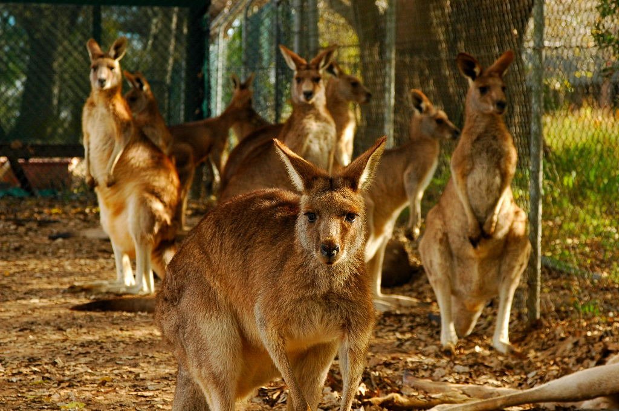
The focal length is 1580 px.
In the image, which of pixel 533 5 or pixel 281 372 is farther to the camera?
pixel 533 5

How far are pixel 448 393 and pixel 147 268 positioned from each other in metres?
4.69

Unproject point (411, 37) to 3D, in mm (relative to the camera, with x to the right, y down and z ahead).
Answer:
(1010, -1669, 15664)

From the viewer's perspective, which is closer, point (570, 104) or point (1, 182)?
point (570, 104)

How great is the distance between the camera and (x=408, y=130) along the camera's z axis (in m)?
16.2

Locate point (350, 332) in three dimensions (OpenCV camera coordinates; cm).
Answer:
(14, 43, 538)

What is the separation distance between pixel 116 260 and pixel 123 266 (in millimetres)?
171

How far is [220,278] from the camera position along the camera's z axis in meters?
6.01

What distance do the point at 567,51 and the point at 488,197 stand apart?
41.7 inches

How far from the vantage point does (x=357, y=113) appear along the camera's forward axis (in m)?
18.2

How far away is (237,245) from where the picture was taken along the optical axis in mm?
6059

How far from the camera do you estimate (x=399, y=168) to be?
42.4 ft

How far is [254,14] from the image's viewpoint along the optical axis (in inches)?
885

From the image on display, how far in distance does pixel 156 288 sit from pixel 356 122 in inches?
207

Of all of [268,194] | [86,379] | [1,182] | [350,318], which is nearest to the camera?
[350,318]

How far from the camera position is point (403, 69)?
15906 mm

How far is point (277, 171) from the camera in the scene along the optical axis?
1198cm

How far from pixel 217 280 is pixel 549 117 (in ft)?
18.3

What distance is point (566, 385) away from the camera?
6836 mm

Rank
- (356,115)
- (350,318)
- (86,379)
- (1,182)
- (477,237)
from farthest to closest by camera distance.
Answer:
(1,182)
(356,115)
(477,237)
(86,379)
(350,318)

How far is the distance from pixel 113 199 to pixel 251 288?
6.49 meters

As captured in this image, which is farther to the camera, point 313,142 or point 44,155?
point 44,155

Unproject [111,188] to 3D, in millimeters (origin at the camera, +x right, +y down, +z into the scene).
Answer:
(-1523, -128, 12156)
